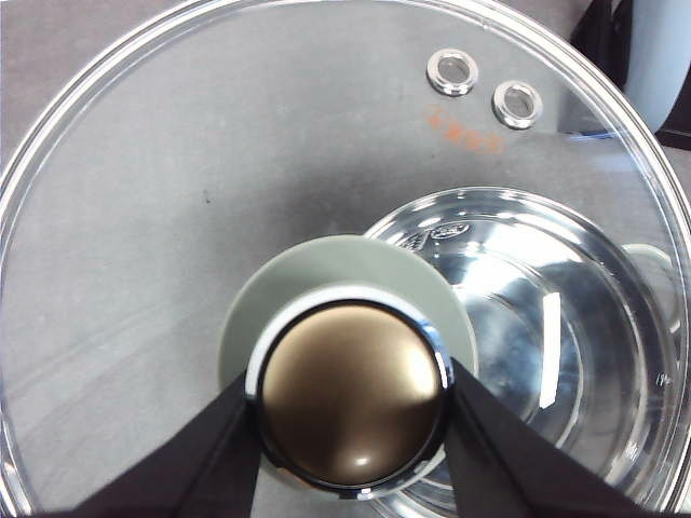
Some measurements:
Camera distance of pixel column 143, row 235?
19.7 inches
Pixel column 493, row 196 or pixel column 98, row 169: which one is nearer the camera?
pixel column 493, row 196
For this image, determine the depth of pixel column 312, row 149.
20.6 inches
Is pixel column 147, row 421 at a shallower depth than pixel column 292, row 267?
no
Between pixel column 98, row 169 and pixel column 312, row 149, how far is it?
8.9 inches
